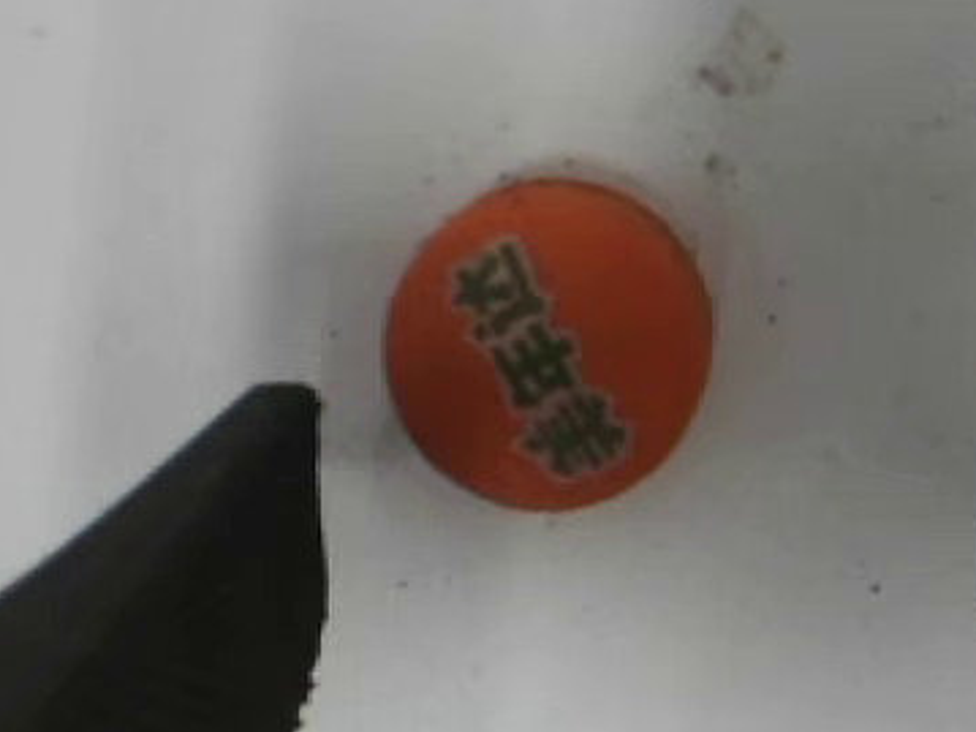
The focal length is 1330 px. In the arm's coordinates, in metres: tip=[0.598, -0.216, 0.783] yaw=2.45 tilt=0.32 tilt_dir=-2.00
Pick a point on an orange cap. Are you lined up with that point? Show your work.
Orange cap: pixel (547, 341)
Spot straight below the gripper: (662, 483)
Offset right in the picture ≈ -0.009 m
Offset up in the picture ≈ 0.014 m
Picture right, in the arm's axes = (cos(yaw), sin(yaw)) = (cos(2.45), sin(2.45)) = (-0.770, 0.638)
Picture up, in the arm's axes = (-sin(yaw), cos(yaw)) = (-0.638, -0.770)
Move = offset right × picture right + offset up × picture up = -0.009 × (-0.770, 0.638) + 0.014 × (-0.638, -0.770) = (-0.002, -0.017) m
Goal = tip + move = (0.598, -0.216) + (-0.002, -0.017) = (0.596, -0.233) m
Length of the move = √((-0.002)² + (-0.017)²) = 0.017 m
Lined up (within 0.02 m)? 0.017 < 0.02, so yes
